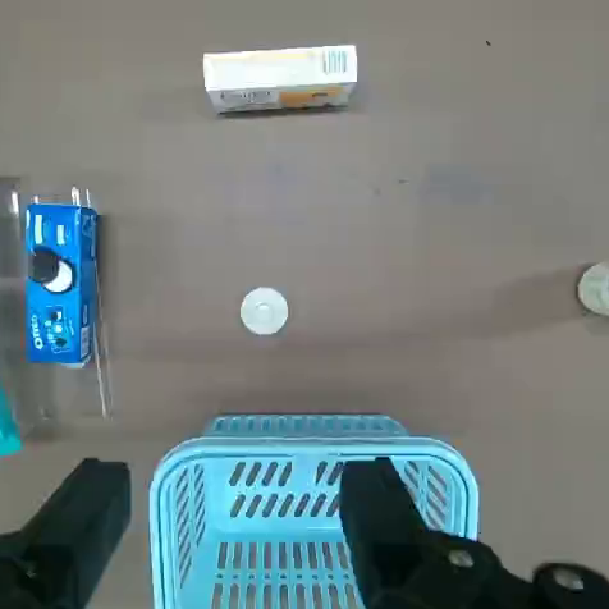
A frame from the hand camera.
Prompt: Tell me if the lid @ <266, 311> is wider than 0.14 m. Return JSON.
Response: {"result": false}

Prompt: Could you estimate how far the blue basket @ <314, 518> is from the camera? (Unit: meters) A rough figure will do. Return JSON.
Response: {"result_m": 0.67}

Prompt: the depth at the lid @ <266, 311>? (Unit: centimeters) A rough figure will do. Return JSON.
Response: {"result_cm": 63}

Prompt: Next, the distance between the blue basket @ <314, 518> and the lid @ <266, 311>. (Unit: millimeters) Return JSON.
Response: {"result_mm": 290}

